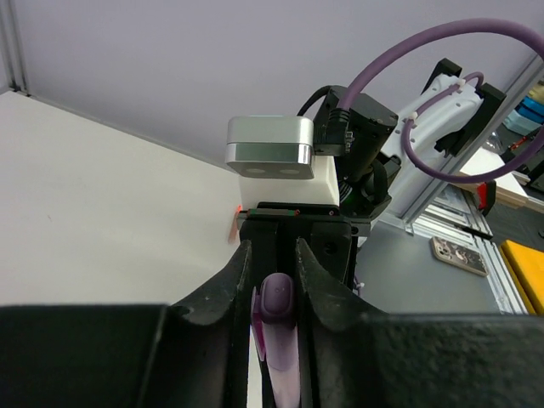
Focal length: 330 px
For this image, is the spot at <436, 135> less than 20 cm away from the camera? nope
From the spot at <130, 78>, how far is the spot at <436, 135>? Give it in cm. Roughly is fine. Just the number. 66
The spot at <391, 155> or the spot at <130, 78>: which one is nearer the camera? spot at <391, 155>
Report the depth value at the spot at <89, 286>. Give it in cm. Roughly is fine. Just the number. 49
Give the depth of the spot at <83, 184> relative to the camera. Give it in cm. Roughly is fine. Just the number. 62
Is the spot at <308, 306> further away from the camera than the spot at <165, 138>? nope
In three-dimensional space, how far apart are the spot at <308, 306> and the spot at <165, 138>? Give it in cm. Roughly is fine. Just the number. 83
